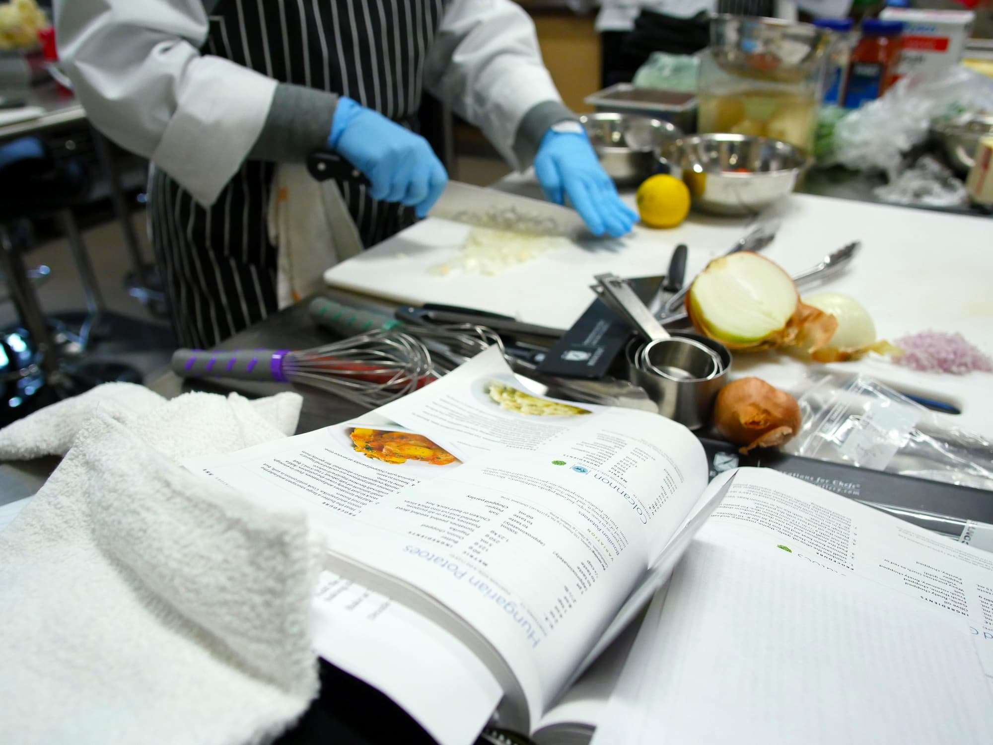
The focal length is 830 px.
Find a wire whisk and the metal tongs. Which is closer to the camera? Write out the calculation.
Wire whisk: pixel (326, 365), depth: about 60.2 cm
Metal tongs: pixel (799, 278), depth: about 73.8 cm
Comparison: 60.2 < 73.8
Closer: wire whisk
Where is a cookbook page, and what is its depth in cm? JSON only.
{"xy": [492, 508], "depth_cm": 42.2}
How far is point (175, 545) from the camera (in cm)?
37.2
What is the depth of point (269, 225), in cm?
88.6
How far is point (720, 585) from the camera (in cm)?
42.5
